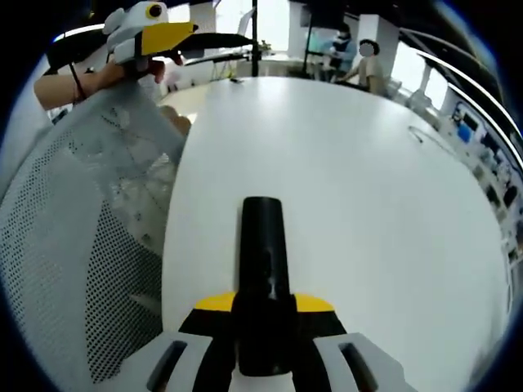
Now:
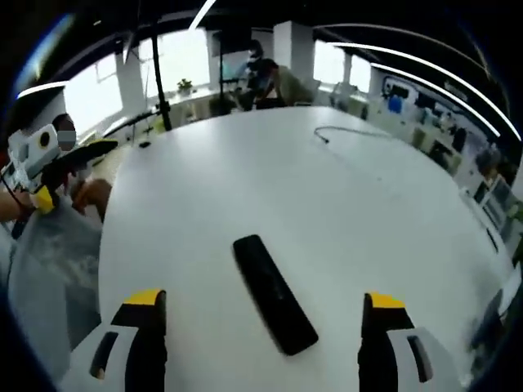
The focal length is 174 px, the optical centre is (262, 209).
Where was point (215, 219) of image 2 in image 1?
[345, 166]
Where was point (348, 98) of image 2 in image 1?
[423, 109]
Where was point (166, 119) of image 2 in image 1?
[254, 67]
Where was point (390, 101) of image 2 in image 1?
[459, 127]
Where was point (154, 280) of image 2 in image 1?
hidden
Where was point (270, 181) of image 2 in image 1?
[385, 153]
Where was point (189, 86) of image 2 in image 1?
[267, 48]
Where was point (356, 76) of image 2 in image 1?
[432, 90]
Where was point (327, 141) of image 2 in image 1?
[420, 141]
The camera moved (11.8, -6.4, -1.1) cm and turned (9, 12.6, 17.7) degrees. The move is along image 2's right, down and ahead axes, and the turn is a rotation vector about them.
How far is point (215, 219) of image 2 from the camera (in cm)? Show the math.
In image 1: (345, 166)
Lens distortion: too large to triangulate
Depth by eye ~ 25.5 cm
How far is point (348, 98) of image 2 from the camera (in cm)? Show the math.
In image 1: (423, 109)
Lens distortion: too large to triangulate
Depth by eye ~ 200.1 cm
